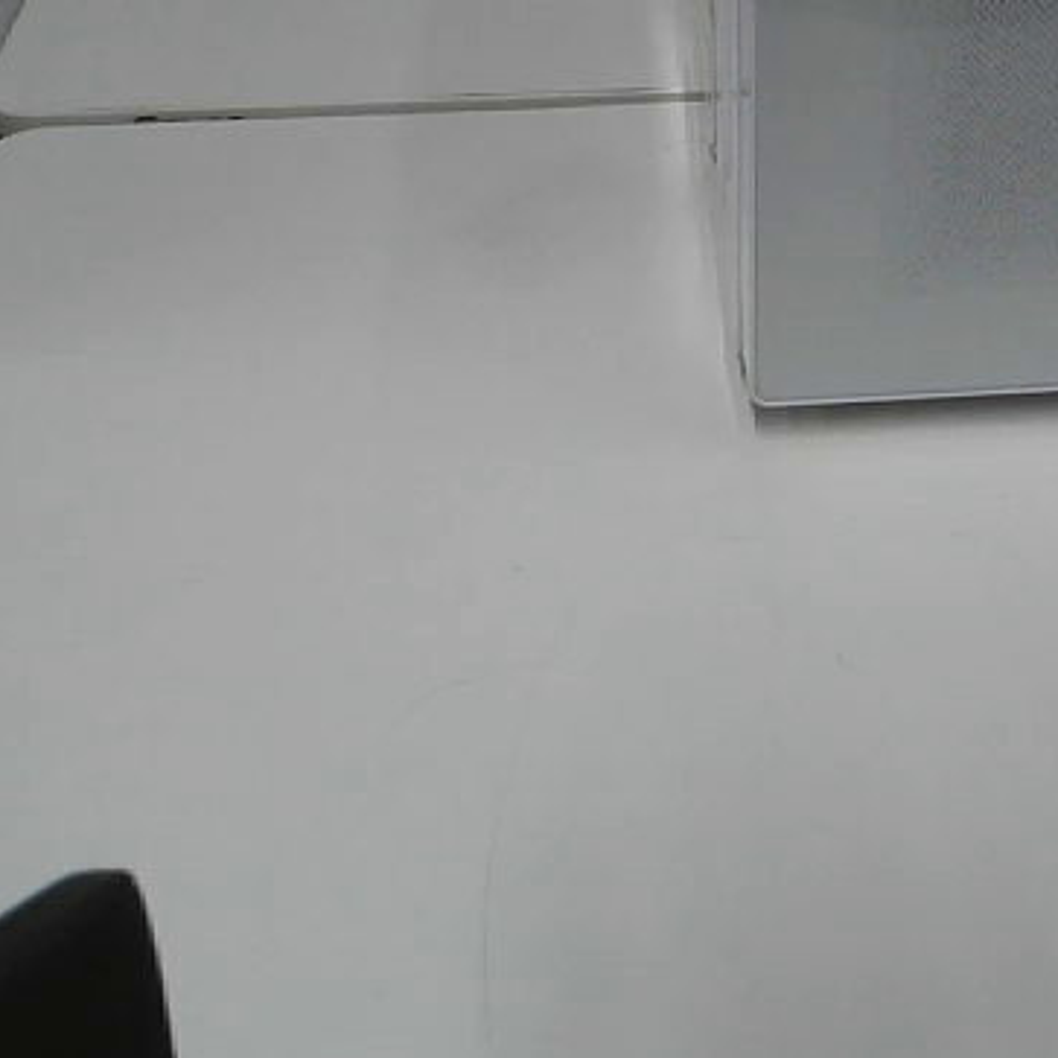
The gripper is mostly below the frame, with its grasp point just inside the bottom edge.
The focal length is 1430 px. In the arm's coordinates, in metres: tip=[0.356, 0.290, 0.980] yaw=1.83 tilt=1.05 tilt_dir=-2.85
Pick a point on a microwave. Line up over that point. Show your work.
Microwave: at (989, 196)
Spot straight below the gripper: below the image
Offset right in the image ≈ 0.078 m
Offset up in the image ≈ 0.353 m
Image right, in the arm's axes = (cos(yaw), sin(yaw)) = (cos(1.83), sin(1.83)) = (-0.256, 0.967)
Image up, in the arm's axes = (-sin(yaw), cos(yaw)) = (-0.967, -0.256)
Move = offset right × image right + offset up × image up = 0.078 × (-0.256, 0.967) + 0.353 × (-0.967, -0.256) = (-0.361, -0.015) m
Goal = tip + move = (0.356, 0.290) + (-0.361, -0.015) = (-0.005, 0.275) m
Length of the move = √((-0.361)² + (-0.015)²) = 0.361 m
Lined up to begin with (within 0.02 m)? 0.361 ≥ 0.02, so no
